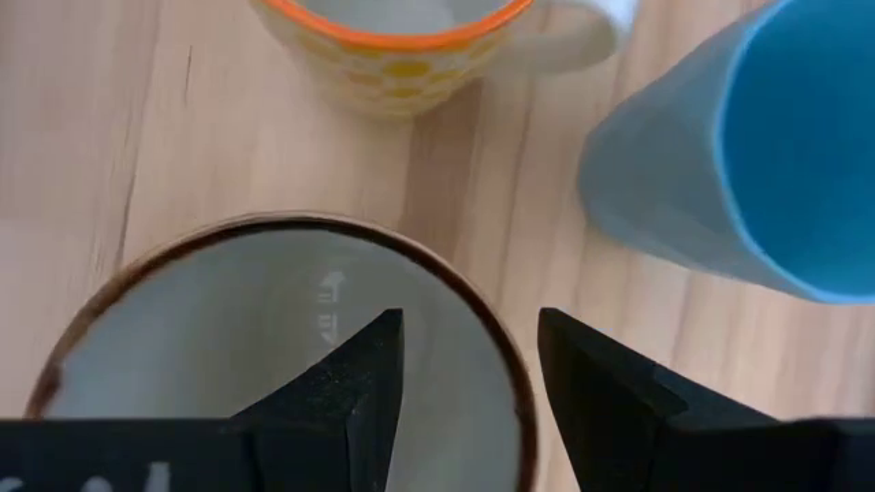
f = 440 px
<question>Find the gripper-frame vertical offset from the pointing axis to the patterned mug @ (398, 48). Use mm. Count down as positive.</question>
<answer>-63</answer>
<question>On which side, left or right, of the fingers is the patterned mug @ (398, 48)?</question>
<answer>left</answer>
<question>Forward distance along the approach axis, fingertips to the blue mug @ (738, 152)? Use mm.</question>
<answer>103</answer>
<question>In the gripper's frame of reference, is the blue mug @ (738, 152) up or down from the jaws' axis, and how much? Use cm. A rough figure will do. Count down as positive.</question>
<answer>-3</answer>
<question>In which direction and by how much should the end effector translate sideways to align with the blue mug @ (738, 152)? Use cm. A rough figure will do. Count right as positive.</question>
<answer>12</answer>
